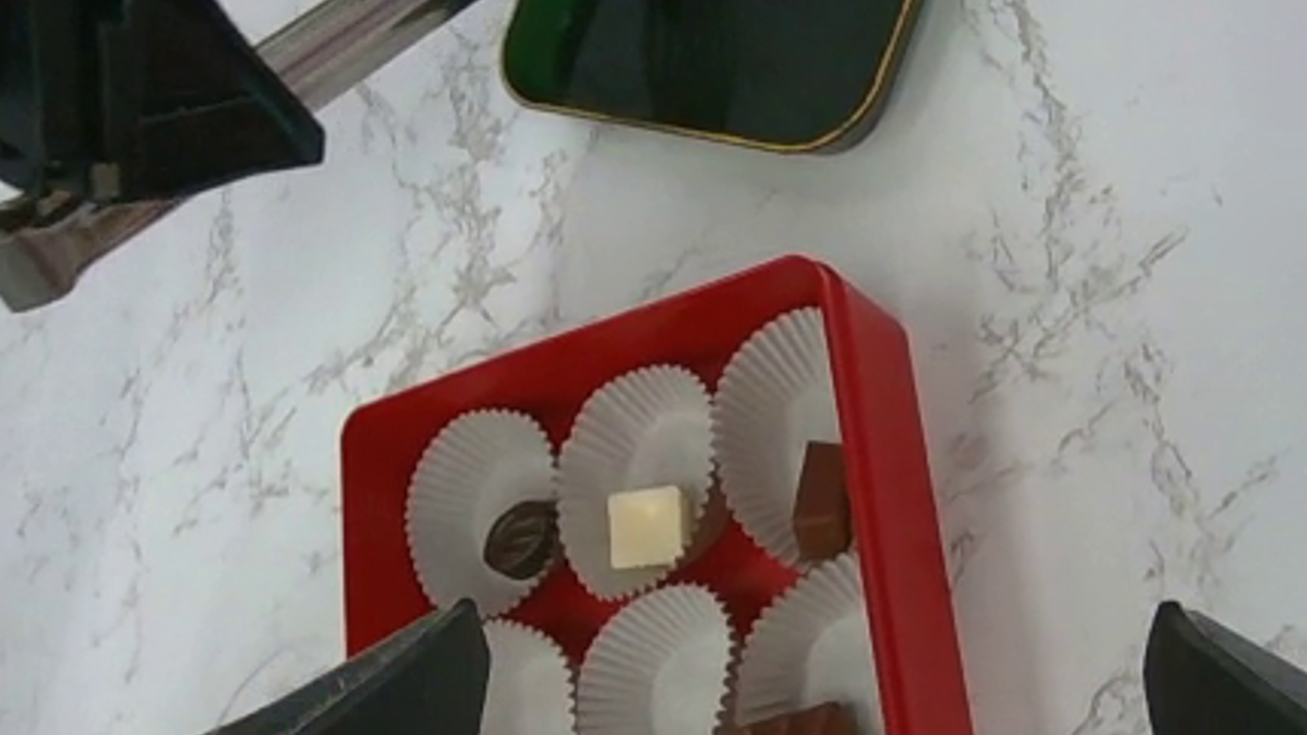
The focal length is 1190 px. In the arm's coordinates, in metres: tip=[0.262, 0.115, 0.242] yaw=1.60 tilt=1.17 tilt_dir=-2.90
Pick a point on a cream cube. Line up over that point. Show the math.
Cream cube: pixel (651, 523)
Spot straight below the gripper: (1158, 718)
Error right in the picture ≈ -0.164 m
Error up in the picture ≈ 0.071 m
Picture right, in the arm's axes = (cos(yaw), sin(yaw)) = (cos(1.60), sin(1.60)) = (-0.029, 1.000)
Picture up, in the arm's axes = (-sin(yaw), cos(yaw)) = (-1.000, -0.029)
Move = error right × picture right + error up × picture up = -0.164 × (-0.029, 1.000) + 0.071 × (-1.000, -0.029) = (-0.066, -0.166) m
New position = tip + move = (0.262, 0.115) + (-0.066, -0.166) = (0.196, -0.051) m
Distance to move = √((-0.066)² + (-0.166)²) = 0.179 m
Lined up before moving (within 0.02 m)? 0.179 ≥ 0.02, so no
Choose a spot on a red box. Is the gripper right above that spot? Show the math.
Red box: pixel (691, 332)
Spot straight below the gripper: (1158, 718)
Error right in the picture ≈ -0.137 m
Error up in the picture ≈ 0.130 m
Picture right, in the arm's axes = (cos(yaw), sin(yaw)) = (cos(1.60), sin(1.60)) = (-0.029, 1.000)
Picture up, in the arm's axes = (-sin(yaw), cos(yaw)) = (-1.000, -0.029)
Move = error right × picture right + error up × picture up = -0.137 × (-0.029, 1.000) + 0.130 × (-1.000, -0.029) = (-0.126, -0.141) m
New position = tip + move = (0.262, 0.115) + (-0.126, -0.141) = (0.136, -0.026) m
Distance to move = √((-0.126)² + (-0.141)²) = 0.189 m
Lined up (within 0.02 m)? 0.189 ≥ 0.02, so no
